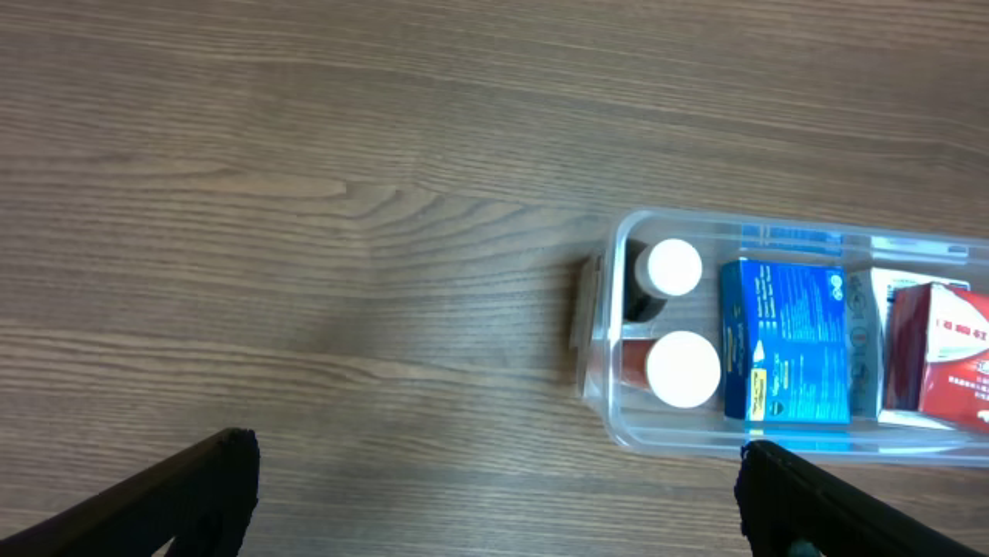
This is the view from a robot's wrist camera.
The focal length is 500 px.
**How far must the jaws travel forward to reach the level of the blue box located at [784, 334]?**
8.8 inches

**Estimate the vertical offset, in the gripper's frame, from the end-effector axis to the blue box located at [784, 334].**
4.5 inches down

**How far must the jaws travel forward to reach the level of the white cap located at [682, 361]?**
4.7 inches

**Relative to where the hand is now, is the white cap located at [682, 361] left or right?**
Right

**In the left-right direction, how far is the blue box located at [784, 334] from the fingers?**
7.9 inches right

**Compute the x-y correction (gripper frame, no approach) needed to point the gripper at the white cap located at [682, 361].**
3.4 inches right and 2.4 inches down

